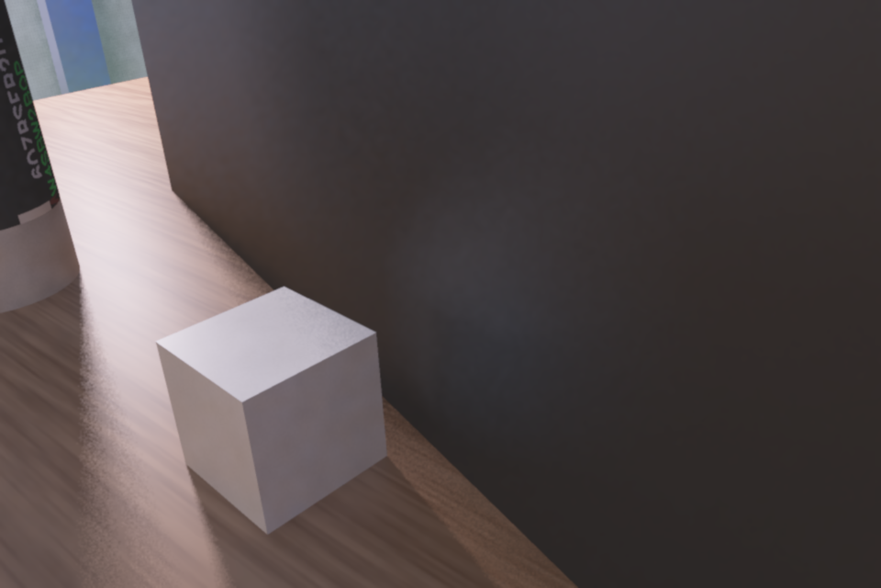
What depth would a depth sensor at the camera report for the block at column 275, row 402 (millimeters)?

220

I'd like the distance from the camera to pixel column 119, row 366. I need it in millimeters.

322

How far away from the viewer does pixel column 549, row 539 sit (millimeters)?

217

